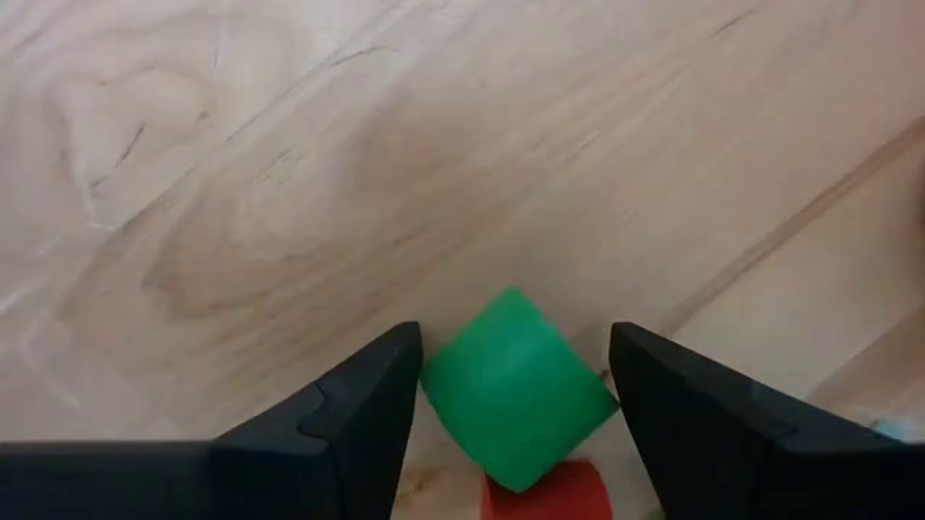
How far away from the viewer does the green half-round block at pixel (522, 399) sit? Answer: 9.7 cm.
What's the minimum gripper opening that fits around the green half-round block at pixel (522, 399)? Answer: Around 3.1 cm, I'd say.
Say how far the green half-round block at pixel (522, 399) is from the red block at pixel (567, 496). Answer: ~3.2 cm
